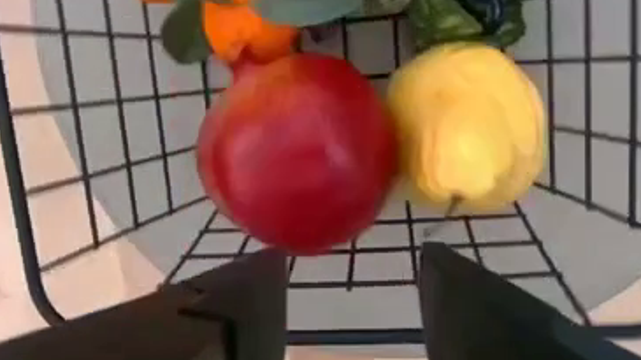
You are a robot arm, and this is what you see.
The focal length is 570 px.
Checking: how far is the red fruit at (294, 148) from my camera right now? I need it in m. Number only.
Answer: 0.198
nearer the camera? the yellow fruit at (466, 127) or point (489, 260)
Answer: yellow fruit at (466, 127)
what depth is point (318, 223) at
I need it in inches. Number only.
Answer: 8.2
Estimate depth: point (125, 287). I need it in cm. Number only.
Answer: 31.9
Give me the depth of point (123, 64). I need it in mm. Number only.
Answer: 297
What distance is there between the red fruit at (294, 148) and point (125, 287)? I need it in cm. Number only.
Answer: 17.5
